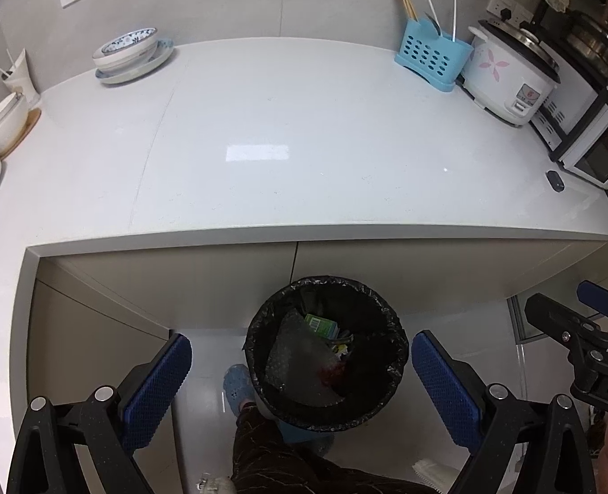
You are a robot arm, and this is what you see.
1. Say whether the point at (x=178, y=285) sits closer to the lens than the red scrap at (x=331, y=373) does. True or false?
True.
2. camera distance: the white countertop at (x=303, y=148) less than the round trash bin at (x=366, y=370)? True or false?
True.
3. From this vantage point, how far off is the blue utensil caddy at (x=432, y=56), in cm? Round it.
46 centimeters.
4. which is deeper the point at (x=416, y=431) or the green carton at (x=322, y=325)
The point at (x=416, y=431).
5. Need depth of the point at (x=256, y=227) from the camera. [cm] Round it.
29 centimeters.
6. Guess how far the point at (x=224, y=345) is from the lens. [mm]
1019 millimeters.
